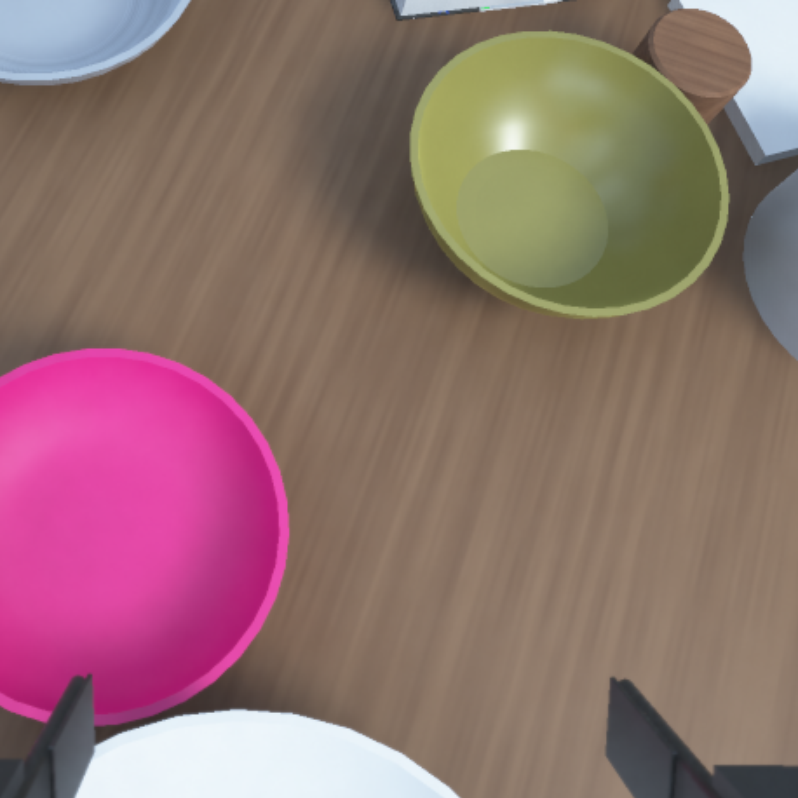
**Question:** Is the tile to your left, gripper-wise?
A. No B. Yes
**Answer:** A.

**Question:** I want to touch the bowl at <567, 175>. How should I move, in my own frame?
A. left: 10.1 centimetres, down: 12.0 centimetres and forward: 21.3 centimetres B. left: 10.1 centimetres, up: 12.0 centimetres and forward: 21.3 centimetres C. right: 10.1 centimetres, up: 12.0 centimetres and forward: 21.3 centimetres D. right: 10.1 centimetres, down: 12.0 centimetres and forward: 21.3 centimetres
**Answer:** C.

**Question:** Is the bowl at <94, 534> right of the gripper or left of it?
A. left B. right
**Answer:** A.

